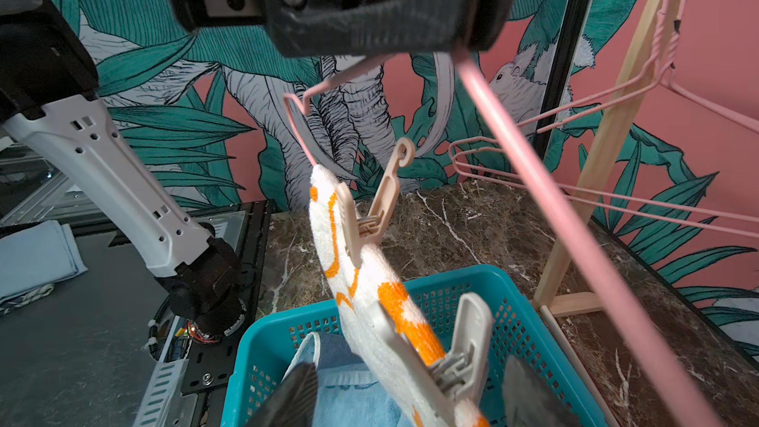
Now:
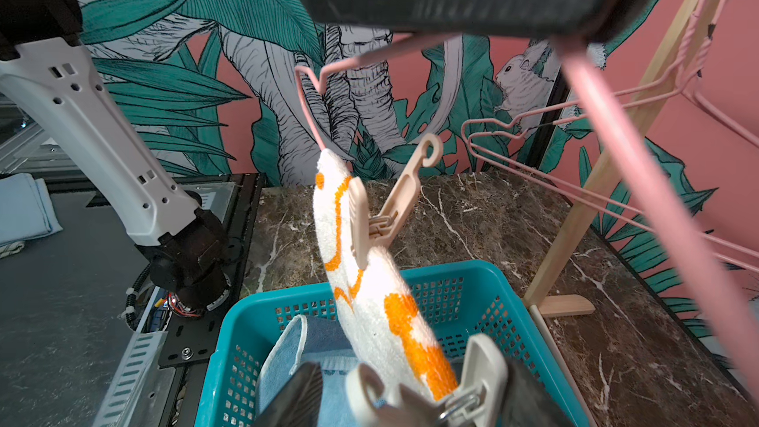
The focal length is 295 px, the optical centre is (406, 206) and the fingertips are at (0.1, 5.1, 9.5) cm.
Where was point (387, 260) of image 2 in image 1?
[378, 255]
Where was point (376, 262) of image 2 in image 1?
[368, 258]
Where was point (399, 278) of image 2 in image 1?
[389, 269]
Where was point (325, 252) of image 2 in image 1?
[325, 259]
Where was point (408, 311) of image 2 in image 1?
[398, 296]
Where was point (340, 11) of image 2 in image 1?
[301, 48]
